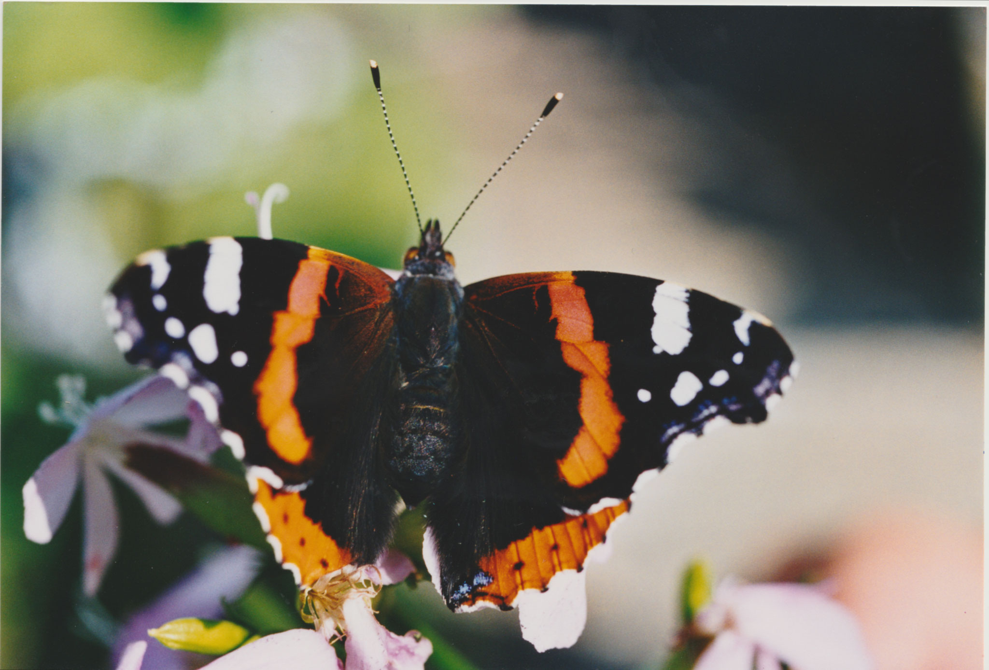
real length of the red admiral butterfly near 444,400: 5.2 cm
